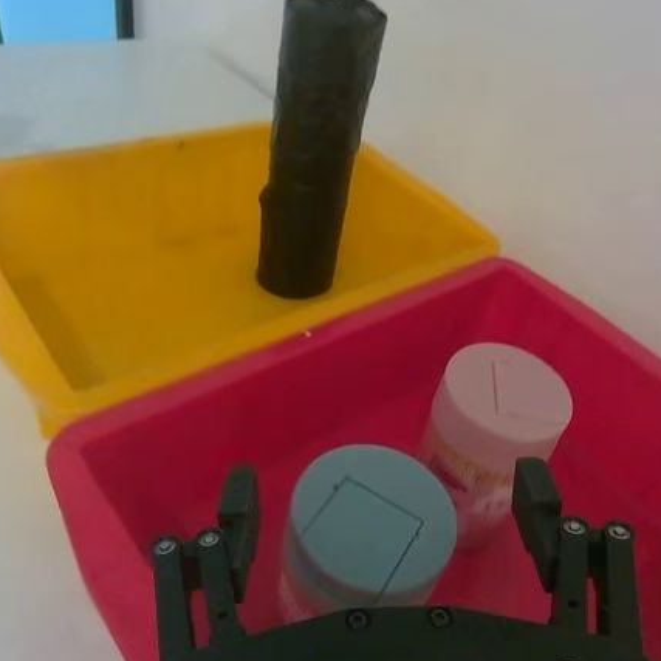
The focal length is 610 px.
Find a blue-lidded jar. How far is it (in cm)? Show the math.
Position in the image: (370, 537)
Edges: (290, 527), (457, 527)
Size in pixels = 457 − 290 = 167 px
Physical size ≈ 4.9 cm
Distance from the camera = focal length × physical size / size in pixels = 610 × 4.9 / 167 = 17.9 cm
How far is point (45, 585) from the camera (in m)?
0.23
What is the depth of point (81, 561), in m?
0.17
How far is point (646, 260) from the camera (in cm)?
37.4
